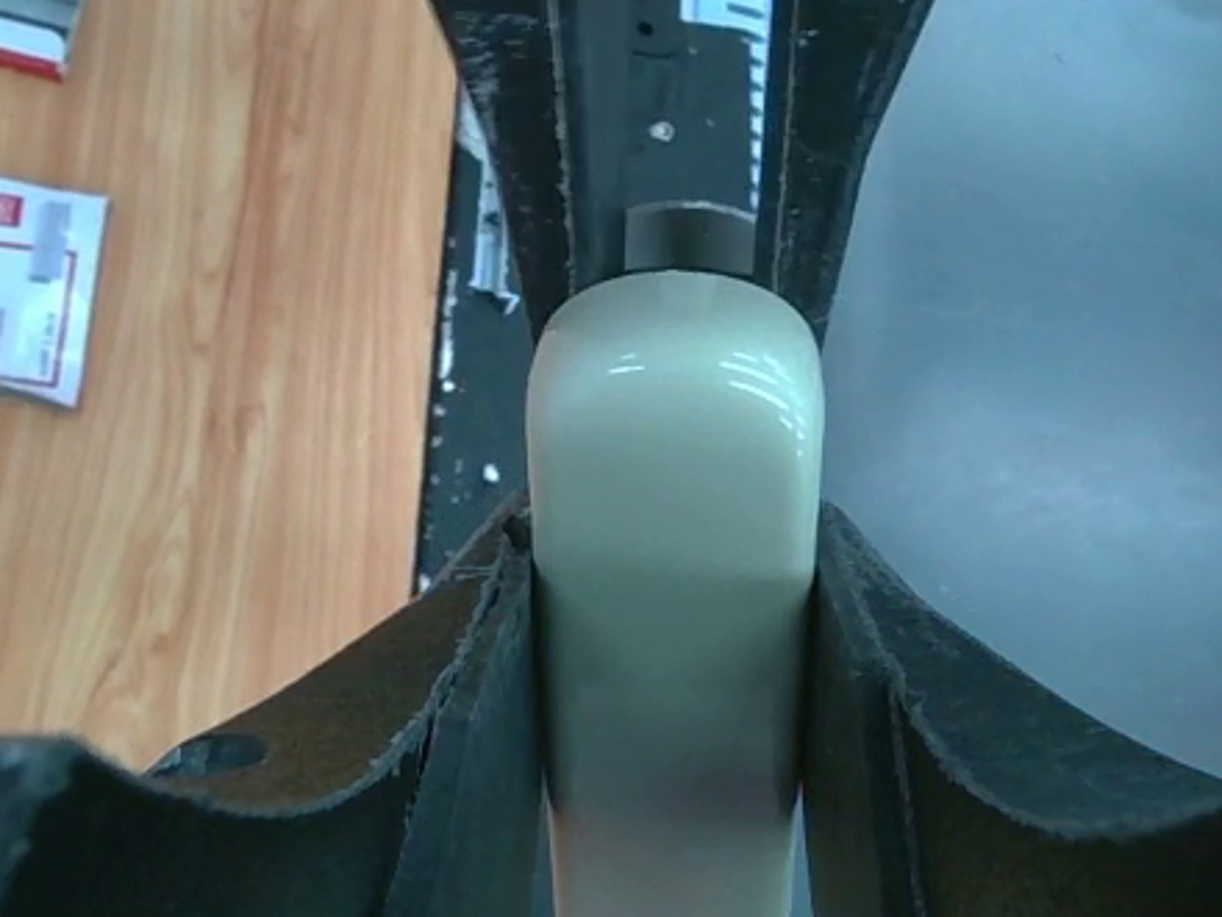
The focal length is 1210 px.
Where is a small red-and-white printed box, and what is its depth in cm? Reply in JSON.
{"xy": [15, 320], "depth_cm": 35.4}
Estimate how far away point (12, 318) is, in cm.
35.4
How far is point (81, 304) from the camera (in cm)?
36.1
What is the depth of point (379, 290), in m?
0.412
